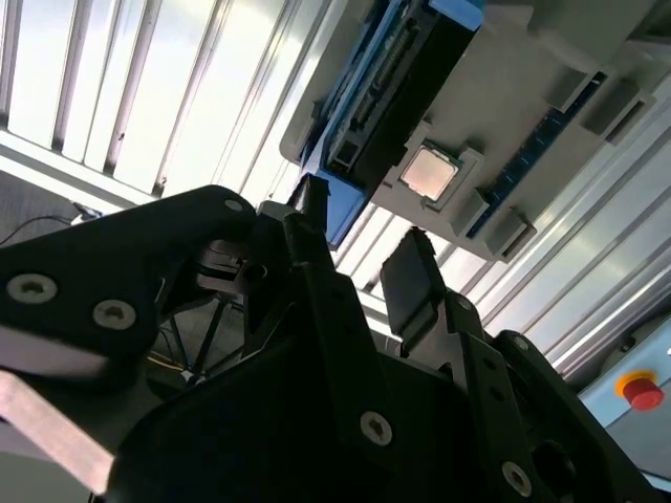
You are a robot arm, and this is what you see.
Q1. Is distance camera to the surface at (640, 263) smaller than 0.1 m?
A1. No.

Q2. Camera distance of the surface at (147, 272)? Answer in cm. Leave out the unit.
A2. 7.6

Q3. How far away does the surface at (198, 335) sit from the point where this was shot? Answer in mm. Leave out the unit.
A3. 1534

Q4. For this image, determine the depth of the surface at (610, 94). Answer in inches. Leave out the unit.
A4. 10.9

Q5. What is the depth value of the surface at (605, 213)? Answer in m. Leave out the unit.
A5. 0.339

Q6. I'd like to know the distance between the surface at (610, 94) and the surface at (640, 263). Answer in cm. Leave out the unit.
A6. 16.9

